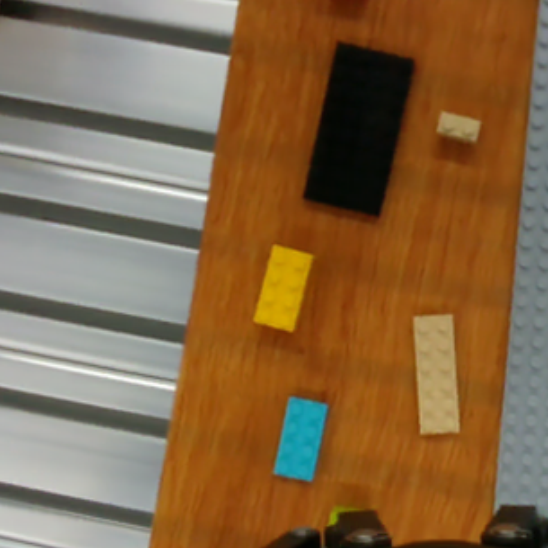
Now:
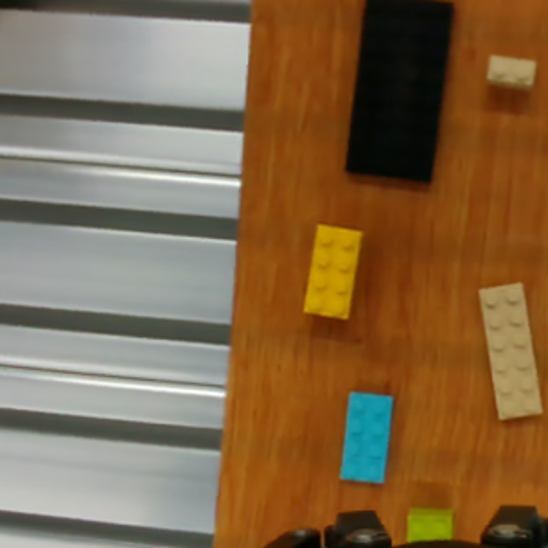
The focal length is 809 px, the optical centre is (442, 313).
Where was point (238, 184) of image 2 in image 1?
[204, 198]
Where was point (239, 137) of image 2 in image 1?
[210, 157]
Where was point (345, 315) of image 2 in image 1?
[291, 328]
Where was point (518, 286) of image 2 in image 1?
[448, 317]
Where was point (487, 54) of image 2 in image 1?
[439, 110]
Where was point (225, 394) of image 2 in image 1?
[174, 387]
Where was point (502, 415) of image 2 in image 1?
[423, 431]
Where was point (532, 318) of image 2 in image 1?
[458, 347]
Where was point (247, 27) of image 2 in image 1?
[226, 59]
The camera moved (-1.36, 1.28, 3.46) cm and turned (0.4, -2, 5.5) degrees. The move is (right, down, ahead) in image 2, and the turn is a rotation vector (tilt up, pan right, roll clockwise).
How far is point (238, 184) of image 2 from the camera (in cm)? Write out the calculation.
Match in image 1: (204, 198)
Lens distortion: small
With the camera's turn undone = (204, 198) rotated by (-0.4, 2, -5.5) degrees = (225, 227)
Parallax in y = 227 − 184 = 43 px
Pixels from centre = 227 − 313 = -86 px
Depth = (focal length × move down − pixels from centre × move ahead) ÷ parallax = (809 × 1.28 − (-86) × 3.46) ÷ 43 = (1035.52 − (-297.56)) ÷ 43 = 1333.08 ÷ 43 = 31.0 cm
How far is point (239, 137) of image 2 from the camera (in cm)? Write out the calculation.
Match in image 1: (210, 157)
Lens distortion: small
With the camera's turn undone = (210, 157) rotated by (-0.4, 2, -5.5) degrees = (227, 186)
Parallax in y = 186 − 137 = 49 px
Pixels from centre = 186 − 313 = -127 px
Depth = (focal length × move down − pixels from centre × move ahead) ÷ parallax = (809 × 1.28 − (-127) × 3.46) ÷ 49 = (1035.52 − (-439.42)) ÷ 49 = 1474.94 ÷ 49 = 30.1 cm
